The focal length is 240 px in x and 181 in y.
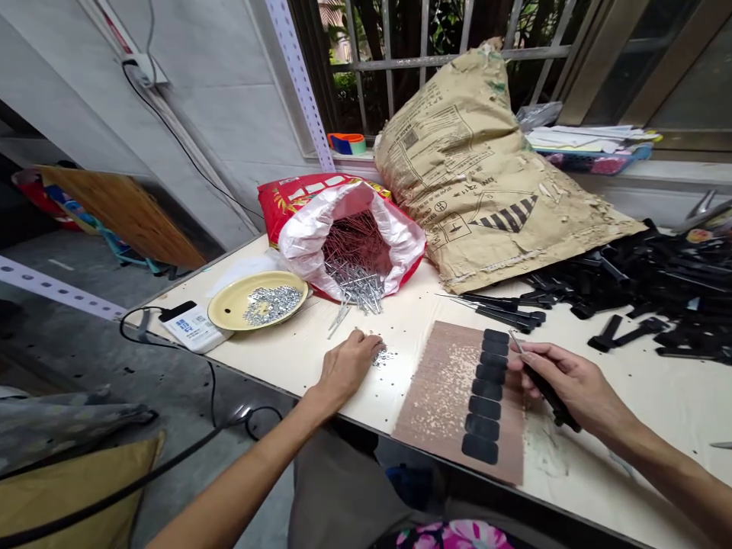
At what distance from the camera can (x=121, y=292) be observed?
1532 mm

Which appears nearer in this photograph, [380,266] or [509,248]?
[509,248]

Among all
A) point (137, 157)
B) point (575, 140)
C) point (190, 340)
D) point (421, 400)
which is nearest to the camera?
point (421, 400)

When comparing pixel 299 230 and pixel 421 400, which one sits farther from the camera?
pixel 299 230

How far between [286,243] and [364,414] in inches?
13.97

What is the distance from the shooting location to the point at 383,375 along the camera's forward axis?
0.375 meters

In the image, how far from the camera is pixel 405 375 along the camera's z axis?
0.370 m

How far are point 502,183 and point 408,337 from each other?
1.403 ft

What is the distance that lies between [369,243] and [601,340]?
0.537 meters

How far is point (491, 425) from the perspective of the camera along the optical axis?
0.944 ft

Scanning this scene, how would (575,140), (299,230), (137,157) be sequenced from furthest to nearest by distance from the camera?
(137,157), (575,140), (299,230)

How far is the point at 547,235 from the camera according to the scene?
1.382 ft

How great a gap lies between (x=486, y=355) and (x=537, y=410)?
103 millimetres

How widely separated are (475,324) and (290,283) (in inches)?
14.95

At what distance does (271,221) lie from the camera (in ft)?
1.937

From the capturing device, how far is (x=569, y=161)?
532mm

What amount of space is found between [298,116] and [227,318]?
0.829 meters

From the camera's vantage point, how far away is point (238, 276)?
1.964 ft

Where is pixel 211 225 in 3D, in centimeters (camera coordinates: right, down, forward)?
(-76.6, -33.0, 129.0)

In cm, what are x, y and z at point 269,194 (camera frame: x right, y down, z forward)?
(-25.9, -29.2, 68.8)

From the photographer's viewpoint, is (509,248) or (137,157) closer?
(509,248)

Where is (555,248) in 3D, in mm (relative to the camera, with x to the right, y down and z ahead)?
(360, -65, 422)

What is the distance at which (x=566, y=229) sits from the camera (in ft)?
1.360
